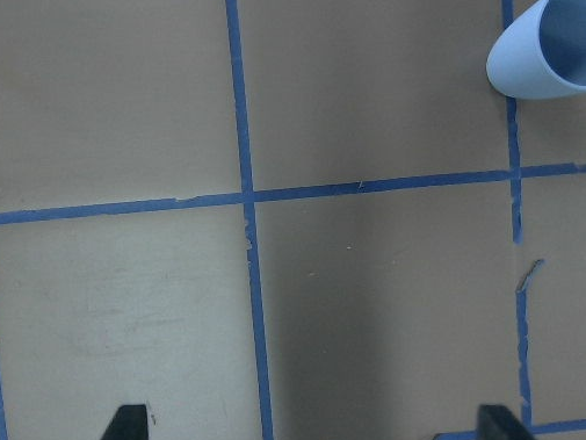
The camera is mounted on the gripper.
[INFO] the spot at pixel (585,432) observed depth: 51.4 centimetres
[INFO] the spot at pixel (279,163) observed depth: 47.8 centimetres
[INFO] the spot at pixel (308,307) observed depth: 48.9 centimetres
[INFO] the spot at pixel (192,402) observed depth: 48.6 centimetres
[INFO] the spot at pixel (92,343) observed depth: 47.6 centimetres
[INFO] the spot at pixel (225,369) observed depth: 48.6 centimetres
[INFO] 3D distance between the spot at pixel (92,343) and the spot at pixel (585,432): 46.5 centimetres
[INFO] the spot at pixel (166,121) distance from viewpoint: 46.9 centimetres
